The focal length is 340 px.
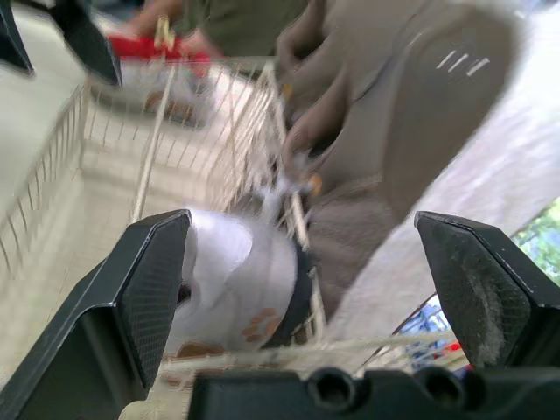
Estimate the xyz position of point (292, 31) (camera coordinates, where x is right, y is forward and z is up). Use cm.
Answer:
(0.9, 24.7, 13.3)

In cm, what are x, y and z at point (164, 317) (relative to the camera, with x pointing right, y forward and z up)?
(-2.8, 8.1, -2.5)

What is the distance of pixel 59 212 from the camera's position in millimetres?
292

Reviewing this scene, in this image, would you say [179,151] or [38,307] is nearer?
[38,307]

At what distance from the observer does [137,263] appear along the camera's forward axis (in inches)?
2.66

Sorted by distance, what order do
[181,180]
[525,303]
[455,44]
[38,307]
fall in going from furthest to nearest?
1. [181,180]
2. [38,307]
3. [455,44]
4. [525,303]

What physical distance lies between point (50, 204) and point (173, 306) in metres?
0.27

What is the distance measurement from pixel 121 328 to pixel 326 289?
11.1 centimetres

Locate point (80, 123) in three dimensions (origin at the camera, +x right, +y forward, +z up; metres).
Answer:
(-0.187, 0.316, 0.083)

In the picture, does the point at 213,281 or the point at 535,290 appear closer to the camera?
the point at 535,290

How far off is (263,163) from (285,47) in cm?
8.5

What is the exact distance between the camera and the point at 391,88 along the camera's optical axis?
123 mm

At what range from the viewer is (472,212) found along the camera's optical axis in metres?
0.13

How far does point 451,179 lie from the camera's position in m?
0.12

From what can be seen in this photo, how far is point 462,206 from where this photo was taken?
0.413 ft

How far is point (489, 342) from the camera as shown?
0.232 ft

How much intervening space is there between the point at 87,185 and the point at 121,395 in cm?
30.4

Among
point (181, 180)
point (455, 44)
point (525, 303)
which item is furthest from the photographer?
point (181, 180)

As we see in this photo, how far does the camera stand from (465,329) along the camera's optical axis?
7.9cm

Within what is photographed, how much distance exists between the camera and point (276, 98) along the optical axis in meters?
0.24

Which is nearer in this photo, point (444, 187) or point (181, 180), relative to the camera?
point (444, 187)

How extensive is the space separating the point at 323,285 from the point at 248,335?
0.133 feet

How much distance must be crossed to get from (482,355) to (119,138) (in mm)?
393
